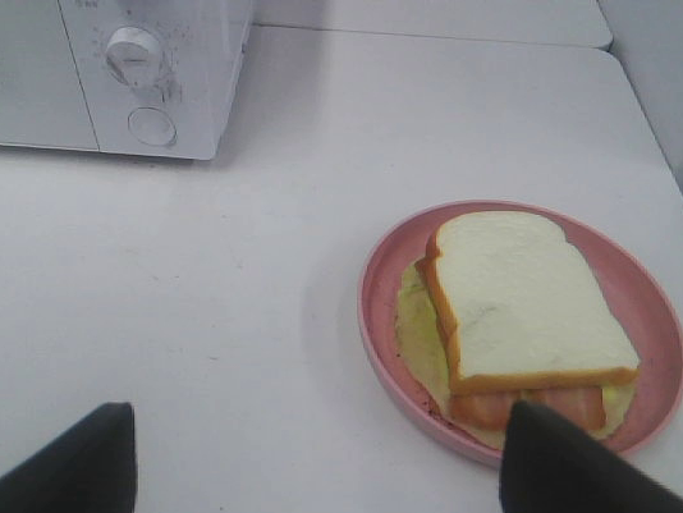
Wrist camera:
For the fingers to line up with the pink plate at pixel (661, 333), the hand should shift 0.227 m to the right.
The lateral move that lines the hand up with the sandwich at pixel (527, 314) is 0.129 m to the right.
Looking down the gripper's axis, the fingertips are behind the sandwich at pixel (527, 314) by 0.248 m.
